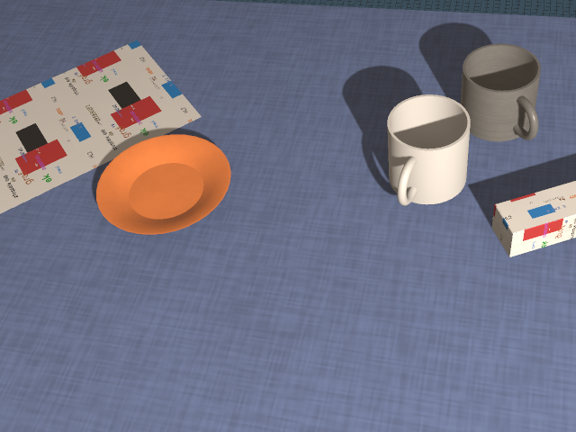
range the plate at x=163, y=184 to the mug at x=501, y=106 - 16 inches
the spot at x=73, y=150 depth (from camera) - 42 inches
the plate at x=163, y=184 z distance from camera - 40 inches
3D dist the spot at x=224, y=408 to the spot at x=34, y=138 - 20 inches
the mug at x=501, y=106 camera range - 38 inches
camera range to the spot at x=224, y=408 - 32 inches
